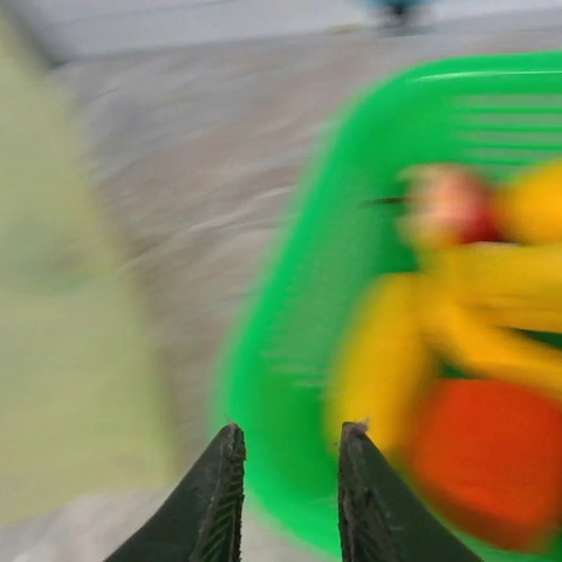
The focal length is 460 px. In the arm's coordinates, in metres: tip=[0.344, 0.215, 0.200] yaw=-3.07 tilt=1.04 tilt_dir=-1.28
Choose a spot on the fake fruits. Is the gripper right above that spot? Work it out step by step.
Fake fruits: at (511, 294)
Going straight down, the gripper lands at: (415, 517)
Offset right in the picture ≈ 0.068 m
Offset up in the picture ≈ 0.090 m
Picture right, in the arm's axes = (cos(yaw), sin(yaw)) = (cos(-3.07), sin(-3.07)) = (-0.997, -0.072)
Picture up, in the arm's axes = (-sin(yaw), cos(yaw)) = (0.072, -0.997)
Move = offset right × picture right + offset up × picture up = 0.068 × (-0.997, -0.072) + 0.090 × (0.072, -0.997) = (-0.061, -0.095) m
Target = tip + move = (0.344, 0.215) + (-0.061, -0.095) = (0.283, 0.120) m
Length of the move = √((-0.061)² + (-0.095)²) = 0.113 m
Lined up (within 0.02 m)? 0.113 ≥ 0.02, so no
